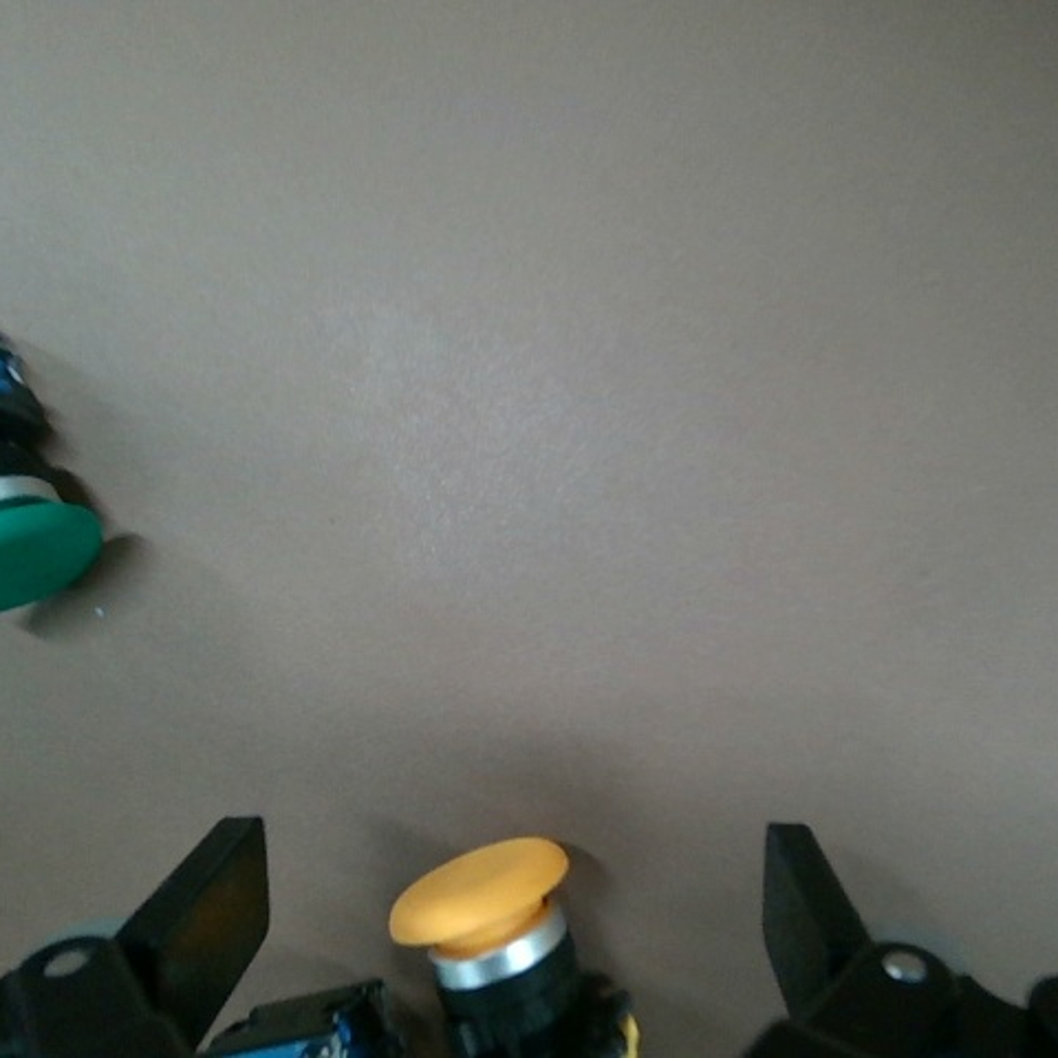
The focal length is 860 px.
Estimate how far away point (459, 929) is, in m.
0.166
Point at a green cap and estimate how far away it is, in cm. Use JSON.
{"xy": [9, 556], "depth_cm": 19.0}
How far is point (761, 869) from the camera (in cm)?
19.2
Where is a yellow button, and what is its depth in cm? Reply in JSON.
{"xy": [483, 898], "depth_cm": 16.9}
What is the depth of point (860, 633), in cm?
19.5
